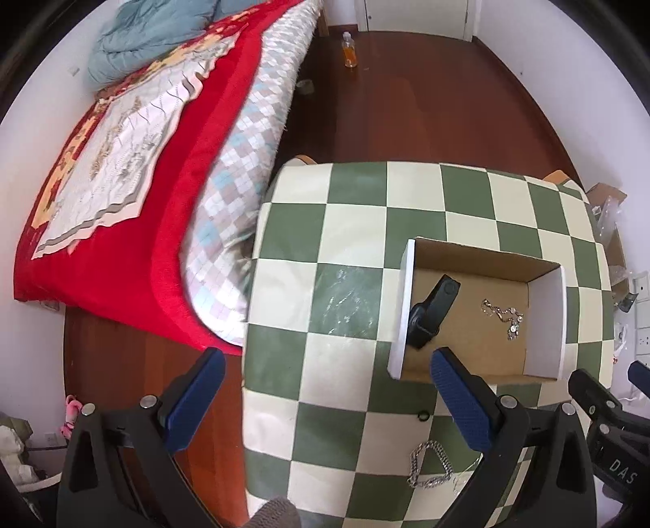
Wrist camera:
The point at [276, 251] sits 0.30 meters from the camera.
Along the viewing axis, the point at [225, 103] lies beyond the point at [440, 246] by 0.15 meters.
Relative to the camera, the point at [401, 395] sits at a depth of 0.24 meters.
